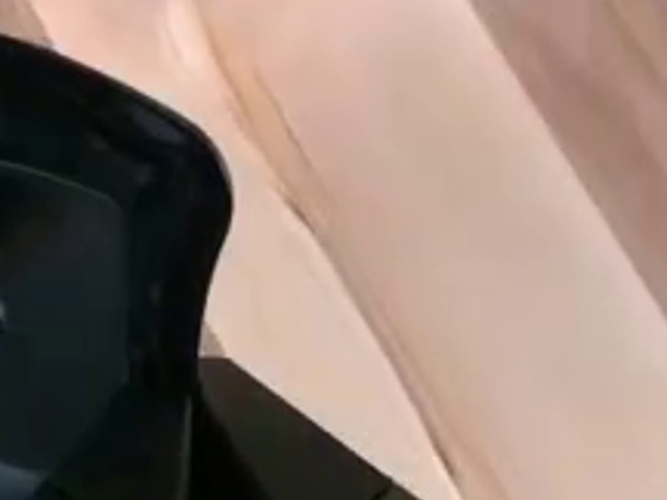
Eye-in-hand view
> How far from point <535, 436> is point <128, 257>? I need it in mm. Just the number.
124
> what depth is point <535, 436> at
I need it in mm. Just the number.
209
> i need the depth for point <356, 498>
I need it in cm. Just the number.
7.4
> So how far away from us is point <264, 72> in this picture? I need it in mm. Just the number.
215
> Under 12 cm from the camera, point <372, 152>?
no
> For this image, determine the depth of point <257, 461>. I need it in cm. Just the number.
8.0
